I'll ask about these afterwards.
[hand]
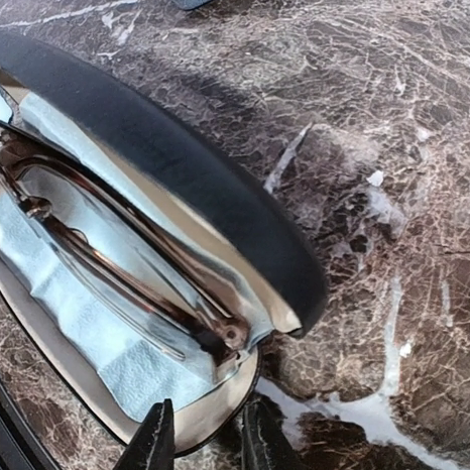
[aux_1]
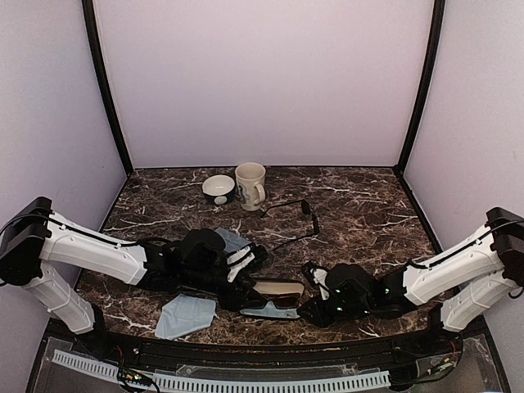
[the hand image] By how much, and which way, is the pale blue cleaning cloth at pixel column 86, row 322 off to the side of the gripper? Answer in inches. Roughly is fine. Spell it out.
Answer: left by two inches
